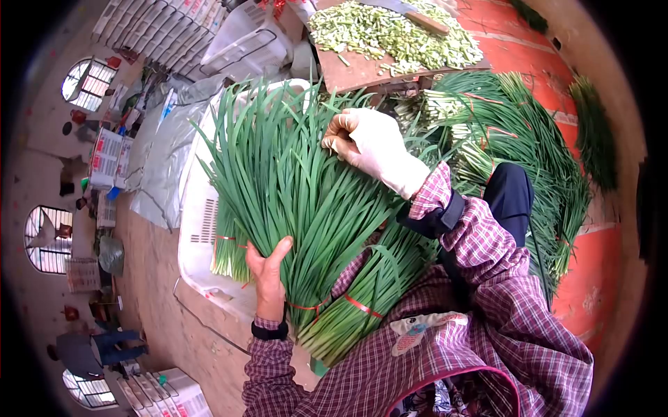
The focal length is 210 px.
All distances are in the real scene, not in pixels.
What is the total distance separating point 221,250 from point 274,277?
0.501m

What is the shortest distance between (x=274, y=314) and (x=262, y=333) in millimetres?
43

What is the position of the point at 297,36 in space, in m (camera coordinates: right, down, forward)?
(-0.186, -1.054, 0.954)

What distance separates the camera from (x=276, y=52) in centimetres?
83.5

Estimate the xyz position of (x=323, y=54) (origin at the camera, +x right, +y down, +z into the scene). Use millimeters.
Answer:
(-13, -406, 447)

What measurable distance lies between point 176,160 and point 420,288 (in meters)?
0.932

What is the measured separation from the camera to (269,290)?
1.062 feet

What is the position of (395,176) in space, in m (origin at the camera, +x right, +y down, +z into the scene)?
(0.079, -0.040, 0.241)

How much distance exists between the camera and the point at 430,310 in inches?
12.55

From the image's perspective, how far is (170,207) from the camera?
2.206ft

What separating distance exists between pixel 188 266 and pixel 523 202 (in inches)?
40.64

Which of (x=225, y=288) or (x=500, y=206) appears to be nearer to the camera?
(x=500, y=206)

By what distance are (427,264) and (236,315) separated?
50.0 cm

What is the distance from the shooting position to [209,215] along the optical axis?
29.74 inches

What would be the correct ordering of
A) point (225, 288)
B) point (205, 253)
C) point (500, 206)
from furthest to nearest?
point (205, 253)
point (225, 288)
point (500, 206)

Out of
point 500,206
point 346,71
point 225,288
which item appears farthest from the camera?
point 225,288

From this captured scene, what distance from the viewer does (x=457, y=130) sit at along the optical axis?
52.1 cm

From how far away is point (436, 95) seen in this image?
17.85 inches

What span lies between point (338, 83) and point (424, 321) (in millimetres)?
487

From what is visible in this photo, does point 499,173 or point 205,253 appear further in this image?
point 205,253

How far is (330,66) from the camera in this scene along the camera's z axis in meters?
0.432

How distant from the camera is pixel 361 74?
40.2 centimetres

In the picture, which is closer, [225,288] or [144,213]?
[225,288]
